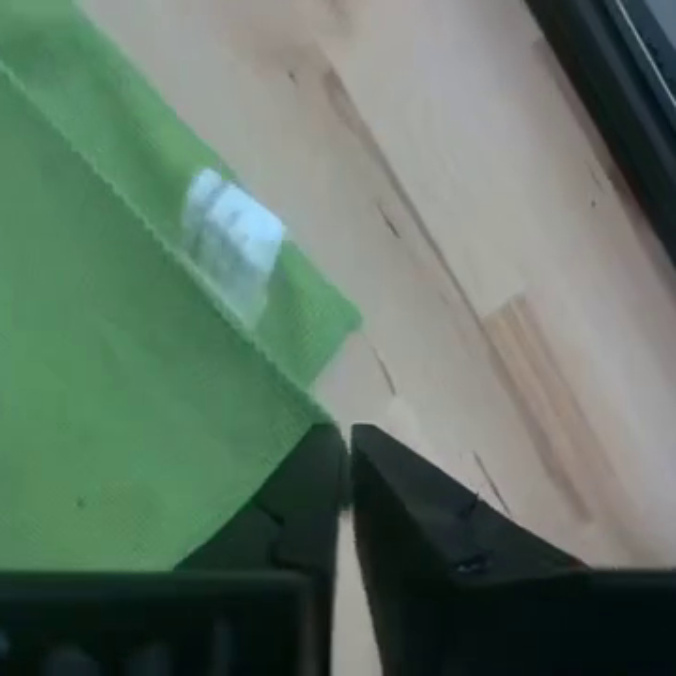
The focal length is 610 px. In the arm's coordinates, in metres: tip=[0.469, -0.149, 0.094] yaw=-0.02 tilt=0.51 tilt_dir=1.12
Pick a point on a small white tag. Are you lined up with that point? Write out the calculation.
Small white tag: pixel (230, 239)
Going straight down, the gripper lands at: (247, 423)
Error right in the picture ≈ -0.006 m
Error up in the picture ≈ 0.064 m
Picture right, in the arm's axes = (cos(yaw), sin(yaw)) = (cos(-0.02), sin(-0.02)) = (1.000, -0.020)
Picture up, in the arm's axes = (-sin(yaw), cos(yaw)) = (0.020, 1.000)
Move = error right · picture right + error up · picture up = -0.006 · (1.000, -0.020) + 0.064 · (0.020, 1.000) = (-0.005, 0.064) m
Target = tip + move = (0.469, -0.149) + (-0.005, 0.064) = (0.464, -0.085) m
Distance to move = √((-0.005)² + 0.064²) = 0.064 m
Lined up (within 0.02 m)? 0.064 ≥ 0.02, so no
